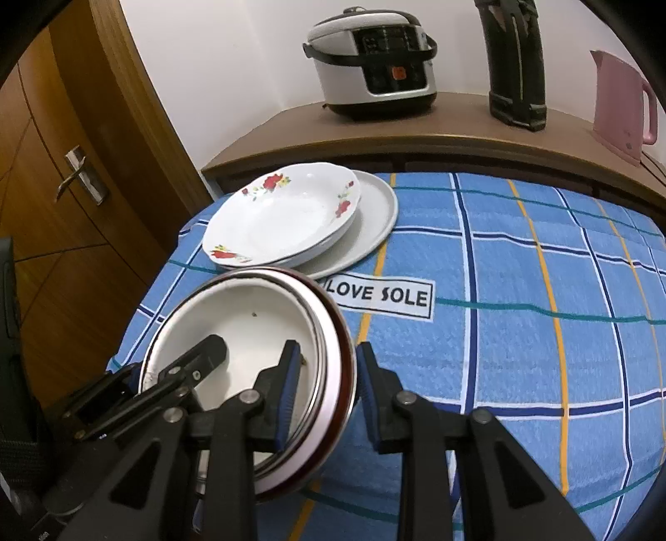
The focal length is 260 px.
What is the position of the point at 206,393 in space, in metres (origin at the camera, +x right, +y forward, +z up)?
(-0.077, 0.142, -0.070)

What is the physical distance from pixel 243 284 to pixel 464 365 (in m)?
0.15

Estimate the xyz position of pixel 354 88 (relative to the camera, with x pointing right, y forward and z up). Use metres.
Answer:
(0.045, 0.308, 0.304)

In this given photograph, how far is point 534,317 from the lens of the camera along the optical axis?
146 millimetres

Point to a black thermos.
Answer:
[516, 62]

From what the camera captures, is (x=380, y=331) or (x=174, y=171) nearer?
(x=380, y=331)

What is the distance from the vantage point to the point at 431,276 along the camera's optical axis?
0.645 feet

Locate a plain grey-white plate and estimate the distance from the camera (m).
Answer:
(374, 217), 0.261 m

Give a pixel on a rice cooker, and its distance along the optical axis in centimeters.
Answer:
(374,70), 27.3 centimeters

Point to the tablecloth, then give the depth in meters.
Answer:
(520, 333), 0.144 meters

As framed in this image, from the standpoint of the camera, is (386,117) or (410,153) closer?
(410,153)

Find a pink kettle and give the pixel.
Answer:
(620,104)

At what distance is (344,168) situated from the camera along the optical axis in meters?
0.27

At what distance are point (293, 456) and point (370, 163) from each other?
37.0 centimetres

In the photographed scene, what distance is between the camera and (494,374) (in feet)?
0.44

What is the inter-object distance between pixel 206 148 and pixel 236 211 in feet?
0.89

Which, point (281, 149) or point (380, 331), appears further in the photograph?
point (281, 149)

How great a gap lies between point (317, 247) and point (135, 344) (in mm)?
238

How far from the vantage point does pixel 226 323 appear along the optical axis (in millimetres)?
152

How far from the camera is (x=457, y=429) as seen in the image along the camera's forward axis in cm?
6.4

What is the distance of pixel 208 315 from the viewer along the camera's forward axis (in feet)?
0.47

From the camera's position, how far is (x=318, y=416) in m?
0.08
